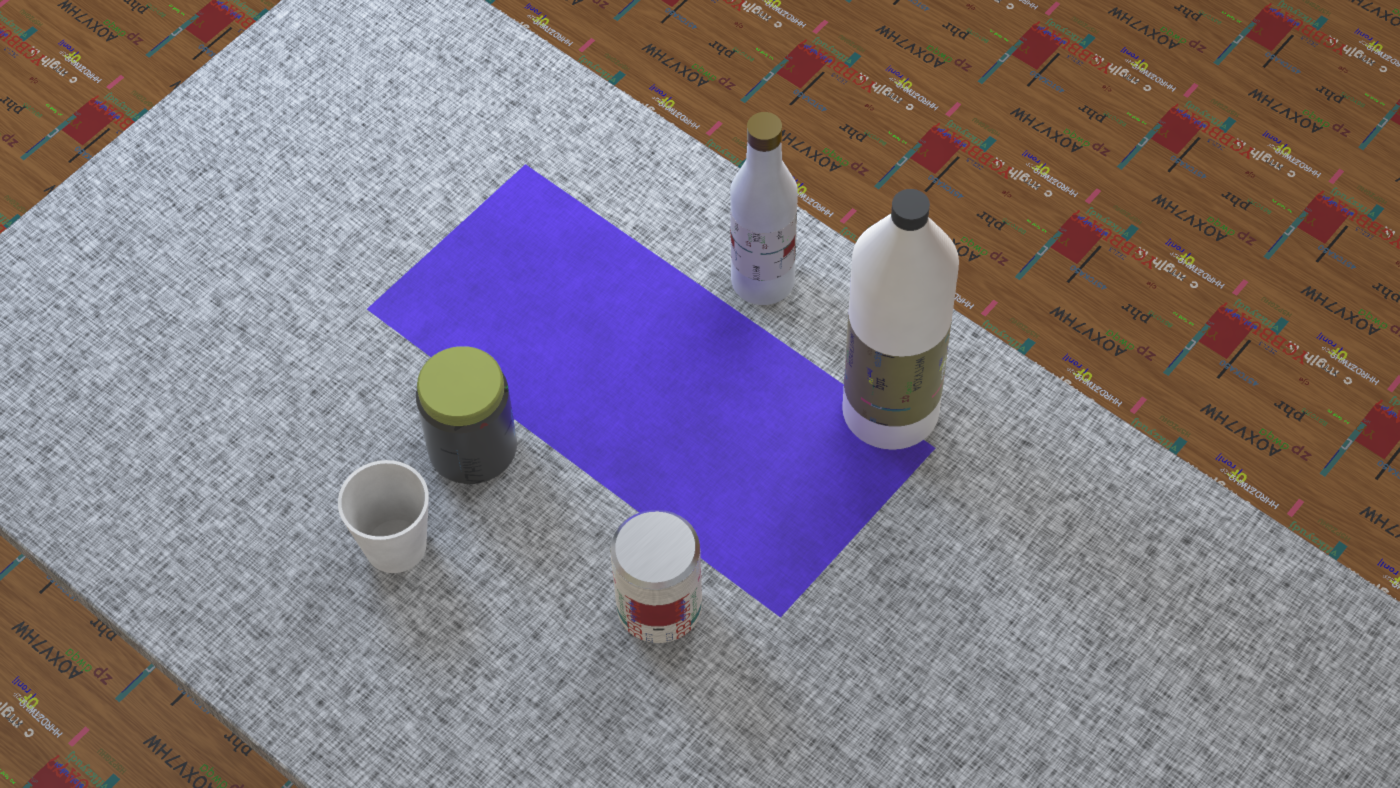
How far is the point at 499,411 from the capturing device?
2.036 metres

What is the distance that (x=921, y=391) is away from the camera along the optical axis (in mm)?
2045

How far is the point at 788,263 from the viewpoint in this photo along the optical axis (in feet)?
7.102

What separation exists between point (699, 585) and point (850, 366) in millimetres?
236

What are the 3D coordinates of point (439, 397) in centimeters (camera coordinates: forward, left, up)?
(202.3, 22.3, -0.3)

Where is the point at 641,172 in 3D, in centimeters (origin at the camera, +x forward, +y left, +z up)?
(228.8, 5.7, 21.4)

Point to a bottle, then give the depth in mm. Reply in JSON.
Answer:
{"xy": [899, 325], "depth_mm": 1949}

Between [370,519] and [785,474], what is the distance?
14.52 inches

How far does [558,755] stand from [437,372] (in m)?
0.344

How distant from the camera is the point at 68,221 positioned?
2269mm

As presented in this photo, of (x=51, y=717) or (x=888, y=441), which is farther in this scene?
(x=51, y=717)

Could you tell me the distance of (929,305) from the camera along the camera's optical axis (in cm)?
193.0

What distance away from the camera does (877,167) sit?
10.655 feet

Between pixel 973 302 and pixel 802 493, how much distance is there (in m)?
1.085

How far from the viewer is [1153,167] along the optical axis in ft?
10.627

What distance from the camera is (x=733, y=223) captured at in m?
2.124

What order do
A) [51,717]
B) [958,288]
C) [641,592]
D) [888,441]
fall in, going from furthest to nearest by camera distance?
[958,288], [51,717], [888,441], [641,592]

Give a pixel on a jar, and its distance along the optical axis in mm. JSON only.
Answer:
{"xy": [466, 415], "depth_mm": 2013}

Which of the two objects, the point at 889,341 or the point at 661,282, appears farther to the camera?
the point at 661,282
